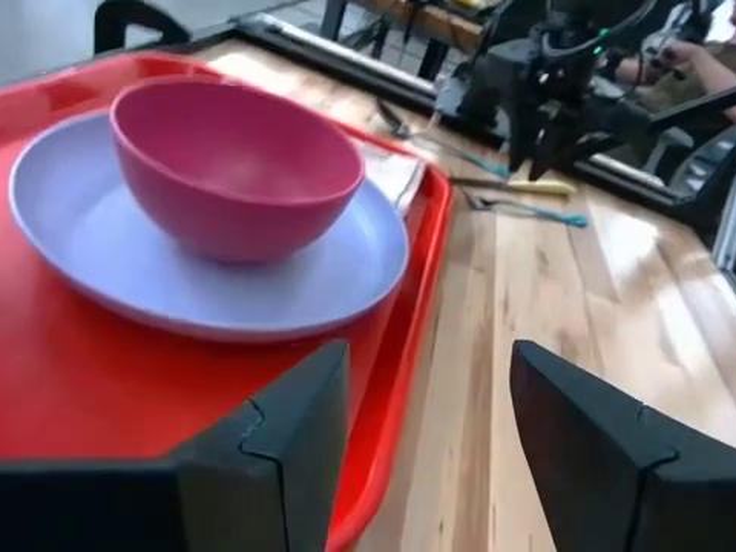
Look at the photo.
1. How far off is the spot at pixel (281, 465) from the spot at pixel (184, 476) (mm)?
About 24 millimeters
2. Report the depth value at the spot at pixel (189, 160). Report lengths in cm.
About 35.3 centimeters
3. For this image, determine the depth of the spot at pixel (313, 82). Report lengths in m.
About 0.688 meters
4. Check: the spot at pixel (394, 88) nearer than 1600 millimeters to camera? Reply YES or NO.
YES
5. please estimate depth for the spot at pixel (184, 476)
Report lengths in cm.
About 3.8 centimeters
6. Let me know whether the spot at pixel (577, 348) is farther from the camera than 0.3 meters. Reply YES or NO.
YES
